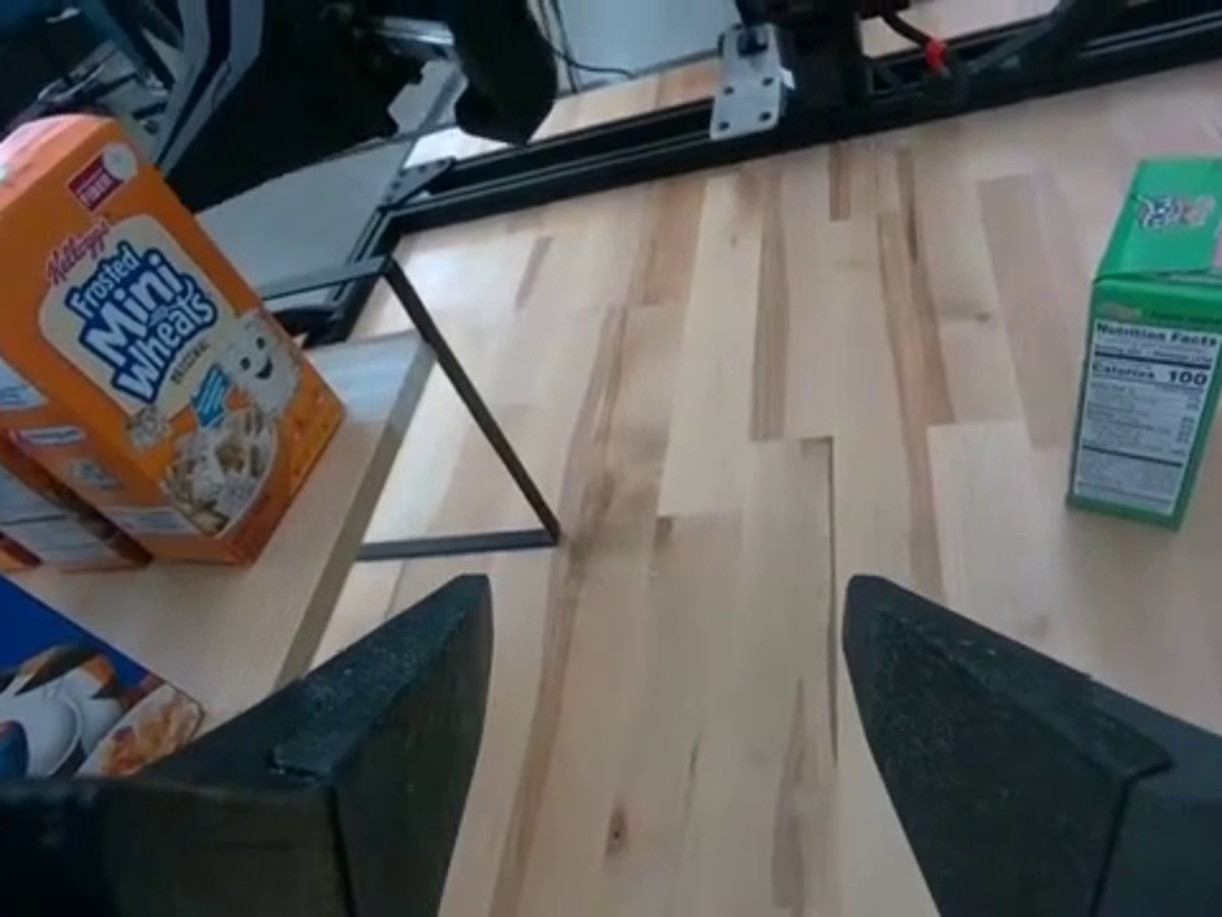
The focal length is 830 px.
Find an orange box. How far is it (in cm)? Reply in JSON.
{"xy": [54, 291], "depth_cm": 21.1}
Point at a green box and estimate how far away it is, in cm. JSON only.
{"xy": [1185, 243], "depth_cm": 26.0}
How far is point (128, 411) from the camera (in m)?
0.228
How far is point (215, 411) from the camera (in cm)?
25.4
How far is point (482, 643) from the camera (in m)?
0.098
